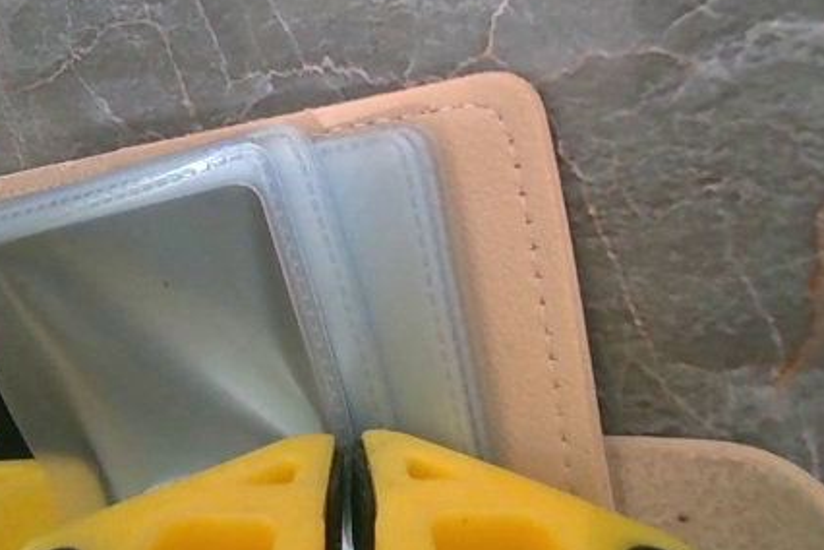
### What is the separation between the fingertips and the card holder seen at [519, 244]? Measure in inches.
The card holder seen at [519, 244] lies roughly 1.4 inches from the fingertips.

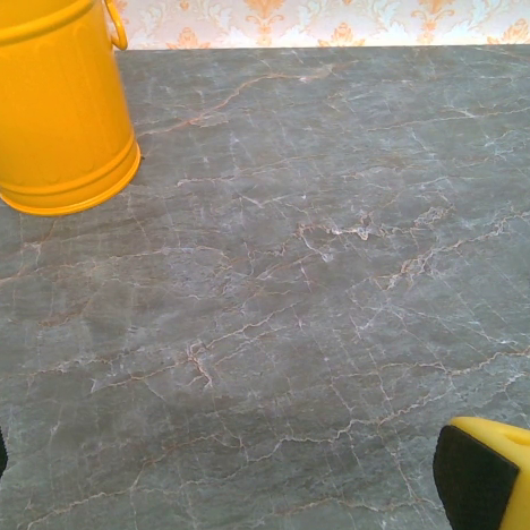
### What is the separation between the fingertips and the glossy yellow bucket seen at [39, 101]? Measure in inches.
The glossy yellow bucket seen at [39, 101] lies roughly 7.4 inches from the fingertips.

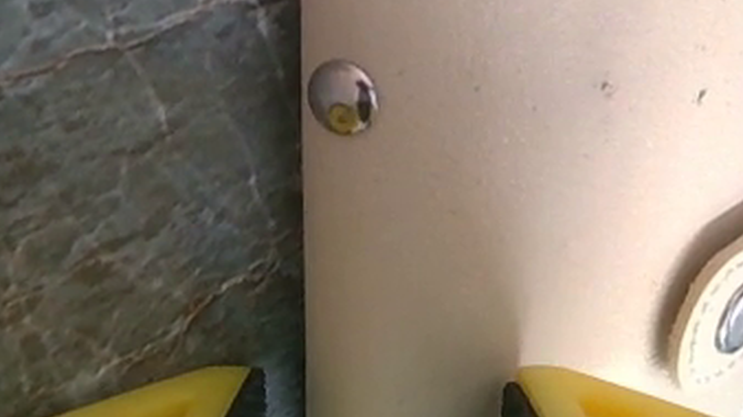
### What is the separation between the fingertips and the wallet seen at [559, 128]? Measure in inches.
The wallet seen at [559, 128] lies roughly 1.5 inches from the fingertips.

